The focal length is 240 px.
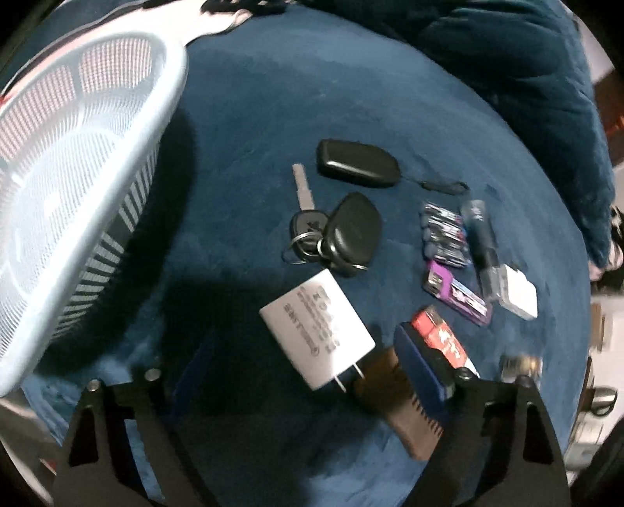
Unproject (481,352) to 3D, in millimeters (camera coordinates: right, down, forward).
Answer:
(136, 74, 147)

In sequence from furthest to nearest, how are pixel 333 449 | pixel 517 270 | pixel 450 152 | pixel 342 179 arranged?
pixel 450 152 > pixel 517 270 > pixel 342 179 > pixel 333 449

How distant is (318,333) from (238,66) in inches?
9.84

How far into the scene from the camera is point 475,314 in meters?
0.149

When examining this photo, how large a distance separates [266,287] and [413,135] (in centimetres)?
20.2

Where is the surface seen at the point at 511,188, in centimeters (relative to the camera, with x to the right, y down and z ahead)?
(27.9, -10.0, 23.8)

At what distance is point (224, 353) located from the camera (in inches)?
4.34

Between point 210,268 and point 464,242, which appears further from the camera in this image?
point 464,242

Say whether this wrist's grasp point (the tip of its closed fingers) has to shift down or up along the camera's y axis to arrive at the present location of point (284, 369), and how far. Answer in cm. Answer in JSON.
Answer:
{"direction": "down", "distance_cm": 2.2}

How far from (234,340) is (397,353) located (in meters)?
0.081

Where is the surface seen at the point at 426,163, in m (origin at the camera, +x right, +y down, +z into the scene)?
(0.107, -0.090, 0.192)

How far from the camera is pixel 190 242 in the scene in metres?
0.121

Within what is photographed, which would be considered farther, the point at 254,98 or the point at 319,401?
the point at 254,98

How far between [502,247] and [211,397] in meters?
0.277

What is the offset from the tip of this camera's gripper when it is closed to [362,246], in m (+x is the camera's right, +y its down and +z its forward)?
(0.029, -0.043, 0.005)

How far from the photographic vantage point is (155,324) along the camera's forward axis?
0.104 meters

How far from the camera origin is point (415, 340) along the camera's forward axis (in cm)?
9.3

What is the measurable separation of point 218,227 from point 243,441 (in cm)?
12.0

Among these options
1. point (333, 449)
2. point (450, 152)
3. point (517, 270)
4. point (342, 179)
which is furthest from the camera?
point (450, 152)

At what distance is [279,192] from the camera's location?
0.143 m

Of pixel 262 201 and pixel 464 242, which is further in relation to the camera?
pixel 464 242

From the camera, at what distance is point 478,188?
207 millimetres

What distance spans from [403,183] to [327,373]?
5.85 inches

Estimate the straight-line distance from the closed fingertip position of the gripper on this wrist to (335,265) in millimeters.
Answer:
35

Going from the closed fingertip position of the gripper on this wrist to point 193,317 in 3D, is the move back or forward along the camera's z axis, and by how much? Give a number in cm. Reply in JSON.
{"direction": "back", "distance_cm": 1.9}

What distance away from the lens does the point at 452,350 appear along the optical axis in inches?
5.22

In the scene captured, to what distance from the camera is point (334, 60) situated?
220 millimetres
